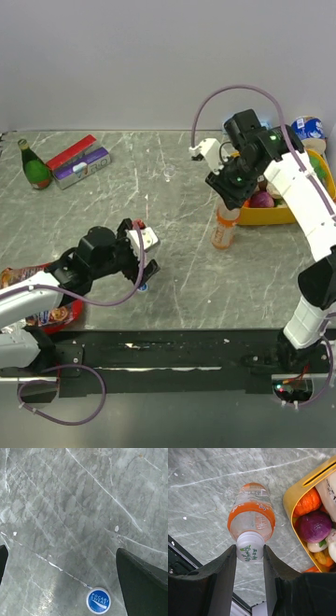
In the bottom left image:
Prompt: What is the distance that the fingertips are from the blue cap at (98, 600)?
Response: 0.110 m

